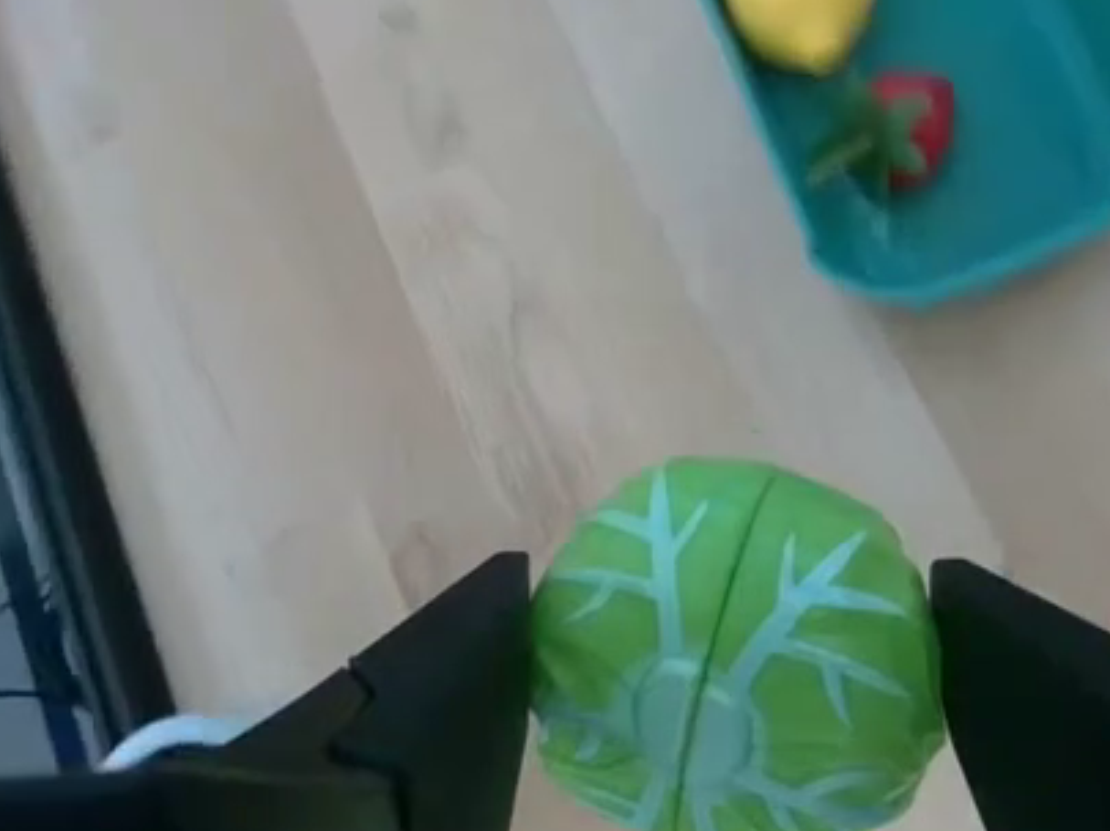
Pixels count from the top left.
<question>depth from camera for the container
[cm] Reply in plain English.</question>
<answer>25.0 centimetres, roughly.</answer>
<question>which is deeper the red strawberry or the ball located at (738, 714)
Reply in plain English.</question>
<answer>The red strawberry, I'd say.</answer>
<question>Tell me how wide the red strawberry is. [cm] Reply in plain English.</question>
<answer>Maybe 3.3 centimetres.</answer>
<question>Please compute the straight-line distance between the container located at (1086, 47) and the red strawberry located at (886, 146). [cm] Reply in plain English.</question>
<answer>Approximately 6.5 centimetres.</answer>
